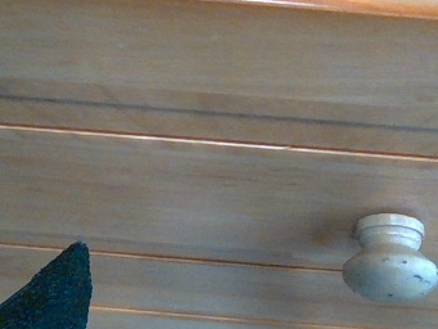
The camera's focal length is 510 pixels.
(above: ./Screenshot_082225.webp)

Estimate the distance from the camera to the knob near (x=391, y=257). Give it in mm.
123 mm

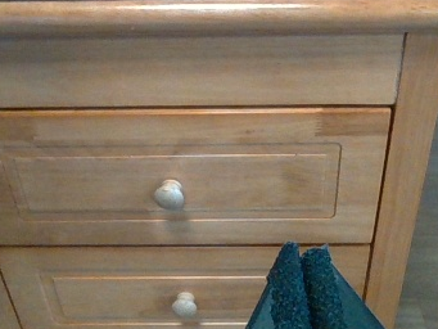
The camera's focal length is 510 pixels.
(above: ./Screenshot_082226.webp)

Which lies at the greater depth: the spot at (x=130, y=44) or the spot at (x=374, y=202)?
the spot at (x=374, y=202)

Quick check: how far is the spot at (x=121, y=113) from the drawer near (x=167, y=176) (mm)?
69 mm

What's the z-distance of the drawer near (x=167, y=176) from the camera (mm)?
444 mm

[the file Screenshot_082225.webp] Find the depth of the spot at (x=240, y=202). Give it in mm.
133 mm

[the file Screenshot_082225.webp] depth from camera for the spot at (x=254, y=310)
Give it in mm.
211 mm

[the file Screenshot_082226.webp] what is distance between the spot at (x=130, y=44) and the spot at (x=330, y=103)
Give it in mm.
160 mm

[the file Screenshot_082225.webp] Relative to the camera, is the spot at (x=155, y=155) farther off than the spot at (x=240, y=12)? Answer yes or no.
yes

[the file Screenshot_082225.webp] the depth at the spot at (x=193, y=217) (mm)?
143 mm

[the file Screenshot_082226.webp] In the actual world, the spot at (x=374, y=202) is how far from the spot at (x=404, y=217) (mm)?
36 mm

